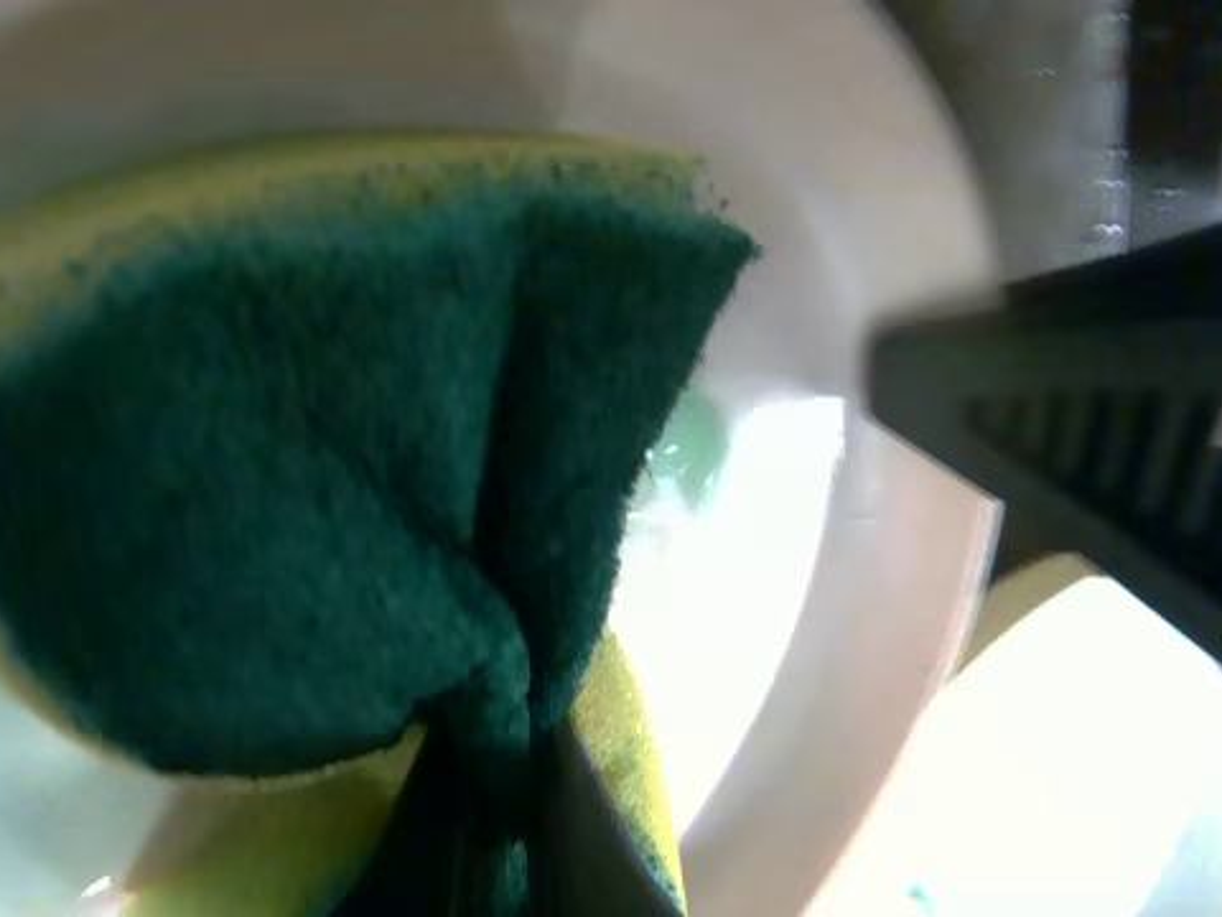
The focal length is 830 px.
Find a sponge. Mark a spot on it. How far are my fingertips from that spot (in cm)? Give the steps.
Where the fingertips would meet: at (502, 754), depth ≈ 9.5 cm
Sponge: at (263, 393), depth ≈ 8.4 cm
Ahead = object depth - fingertip depth = 8.4 - 9.5 = -1.1 cm
Right of the fingertips ≈ -2.4 cm
Down from the fingertips ≈ -4.1 cm
Total distance = √(ahead² + right² + down²) = √((-1.1)² + (-2.4)² + (-4.1)²) = 4.9 cm
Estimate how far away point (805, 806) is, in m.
0.16
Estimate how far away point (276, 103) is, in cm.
8.3
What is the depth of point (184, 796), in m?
0.10
